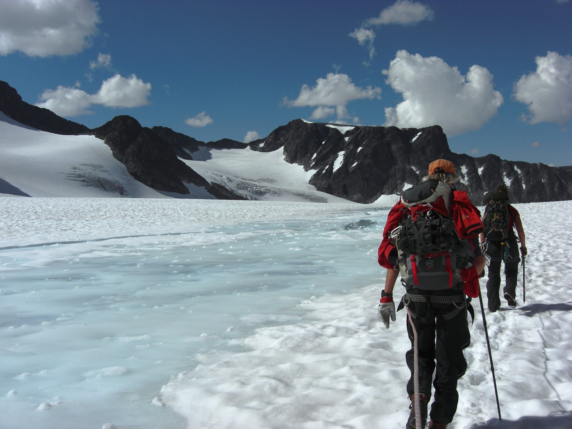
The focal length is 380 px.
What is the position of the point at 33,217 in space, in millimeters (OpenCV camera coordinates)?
(-12302, 163, 18607)

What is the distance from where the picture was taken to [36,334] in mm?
4698

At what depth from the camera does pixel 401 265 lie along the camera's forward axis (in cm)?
274

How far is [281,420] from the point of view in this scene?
9.55ft

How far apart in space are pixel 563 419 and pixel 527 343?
1.52 metres

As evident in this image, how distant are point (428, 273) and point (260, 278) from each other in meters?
5.70

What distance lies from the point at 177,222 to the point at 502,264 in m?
15.1

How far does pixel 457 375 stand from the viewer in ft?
8.46

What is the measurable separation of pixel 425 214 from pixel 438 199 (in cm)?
13

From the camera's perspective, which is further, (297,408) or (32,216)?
(32,216)

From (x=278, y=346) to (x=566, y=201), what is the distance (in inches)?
1331

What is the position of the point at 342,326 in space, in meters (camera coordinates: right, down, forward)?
(0.71, 1.43, 4.84)

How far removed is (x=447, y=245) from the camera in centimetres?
251

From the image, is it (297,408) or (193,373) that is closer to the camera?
(297,408)

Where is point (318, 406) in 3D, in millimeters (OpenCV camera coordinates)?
(266, 1553, 3078)

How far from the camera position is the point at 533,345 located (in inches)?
160

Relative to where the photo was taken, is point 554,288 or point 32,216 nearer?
point 554,288

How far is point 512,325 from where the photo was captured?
183 inches

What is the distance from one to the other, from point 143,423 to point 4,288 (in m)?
5.54

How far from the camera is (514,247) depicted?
17.2 feet

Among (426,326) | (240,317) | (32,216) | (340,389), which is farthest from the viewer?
(32,216)

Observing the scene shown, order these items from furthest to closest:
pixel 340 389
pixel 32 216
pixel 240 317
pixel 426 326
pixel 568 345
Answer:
pixel 32 216 → pixel 240 317 → pixel 568 345 → pixel 340 389 → pixel 426 326

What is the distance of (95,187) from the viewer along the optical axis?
71.6 m
